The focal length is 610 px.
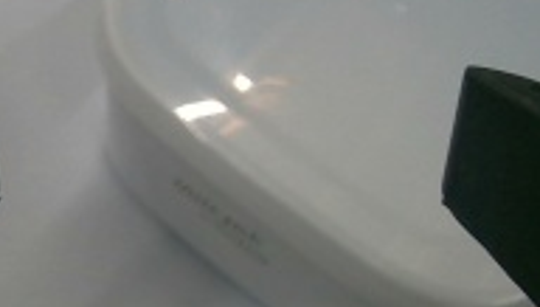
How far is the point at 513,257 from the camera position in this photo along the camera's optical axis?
0.317 ft

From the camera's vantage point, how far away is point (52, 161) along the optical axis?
17.6 cm

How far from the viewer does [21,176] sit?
0.172 metres

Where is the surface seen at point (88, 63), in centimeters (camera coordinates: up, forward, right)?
(3.0, 19.6, -6.1)

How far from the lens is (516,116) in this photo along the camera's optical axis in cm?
9.5

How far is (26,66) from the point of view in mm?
189

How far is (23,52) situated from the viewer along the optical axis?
191 mm

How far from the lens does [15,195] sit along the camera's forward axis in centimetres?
16.9

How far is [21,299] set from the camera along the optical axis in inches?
6.14

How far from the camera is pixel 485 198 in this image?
0.102 metres
